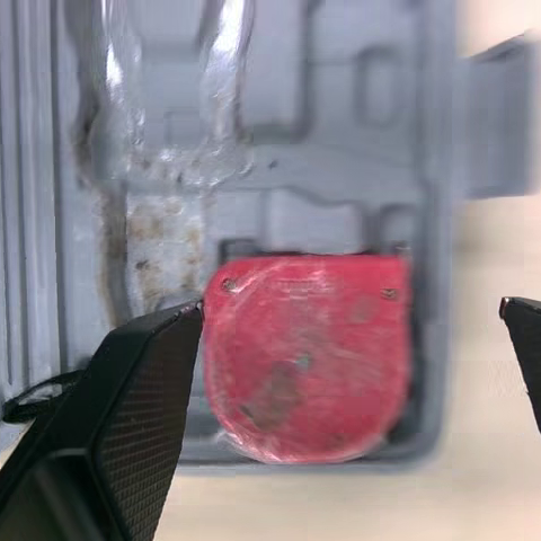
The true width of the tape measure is 60 mm.
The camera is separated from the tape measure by 130 mm.
